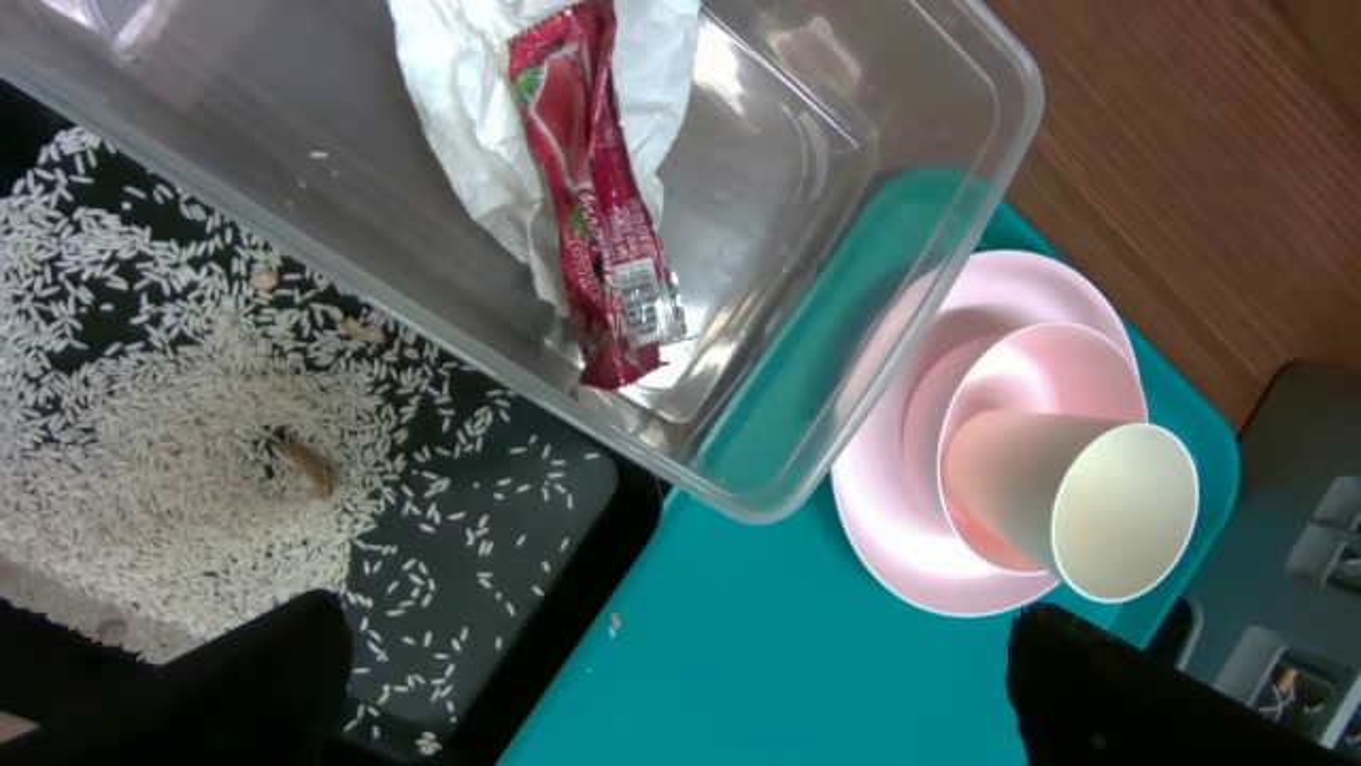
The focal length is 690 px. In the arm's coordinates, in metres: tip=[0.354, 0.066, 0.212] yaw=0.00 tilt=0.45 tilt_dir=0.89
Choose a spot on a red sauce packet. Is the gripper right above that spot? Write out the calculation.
Red sauce packet: pixel (598, 279)
Where the gripper would land: (538, 406)
Error right in the picture: about 0.017 m
Error up in the picture: about 0.053 m
Picture right, in the arm's axes = (cos(yaw), sin(yaw)) = (cos(0.00), sin(0.00)) = (1.000, 0.000)
Picture up, in the arm's axes = (-sin(yaw), cos(yaw)) = (0.000, 1.000)
Move = error right * picture right + error up * picture up = 0.017 * (1.000, 0.000) + 0.053 * (0.000, 1.000) = (0.017, 0.053) m
New position = tip + move = (0.354, 0.066) + (0.017, 0.053) = (0.371, 0.119) m
Distance to move = sqrt(0.017^2 + 0.053^2) = 0.056 m
Lined up (within 0.02 m)? 0.056 >= 0.02, so no
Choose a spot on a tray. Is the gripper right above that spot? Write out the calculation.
Tray: pixel (768, 662)
Where the gripper would land: (538, 406)
Error right in the picture: about 0.113 m
Error up in the picture: about -0.135 m
Picture right, in the arm's axes = (cos(yaw), sin(yaw)) = (cos(0.00), sin(0.00)) = (1.000, 0.000)
Picture up, in the arm's axes = (-sin(yaw), cos(yaw)) = (0.000, 1.000)
Move = error right * picture right + error up * picture up = 0.113 * (1.000, 0.000) + (-0.135) * (0.000, 1.000) = (0.113, -0.135) m
New position = tip + move = (0.354, 0.066) + (0.113, -0.135) = (0.467, -0.069) m
Distance to move = sqrt(0.113^2 + (-0.135)^2) = 0.176 m
Lined up (within 0.02 m)? 0.176 >= 0.02, so no
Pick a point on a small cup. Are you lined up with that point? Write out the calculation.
Small cup: pixel (1074, 481)
Where the gripper would land: (538, 406)
Error right in the picture: about 0.211 m
Error up in the picture: about -0.027 m
Picture right, in the arm's axes = (cos(yaw), sin(yaw)) = (cos(0.00), sin(0.00)) = (1.000, 0.000)
Picture up, in the arm's axes = (-sin(yaw), cos(yaw)) = (0.000, 1.000)
Move = error right * picture right + error up * picture up = 0.211 * (1.000, 0.000) + (-0.027) * (0.000, 1.000) = (0.211, -0.027) m
New position = tip + move = (0.354, 0.066) + (0.211, -0.027) = (0.565, 0.039) m
Distance to move = sqrt(0.211^2 + (-0.027)^2) = 0.213 m
Lined up (within 0.02 m)? 0.213 >= 0.02, so no
